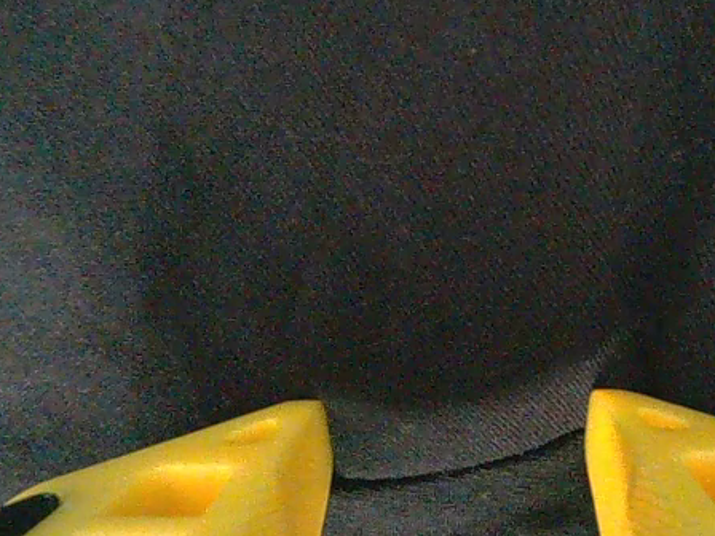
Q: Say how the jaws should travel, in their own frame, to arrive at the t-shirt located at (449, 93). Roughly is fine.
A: 0 centimeters to the left, 5 centimeters up and 0 centimeters back
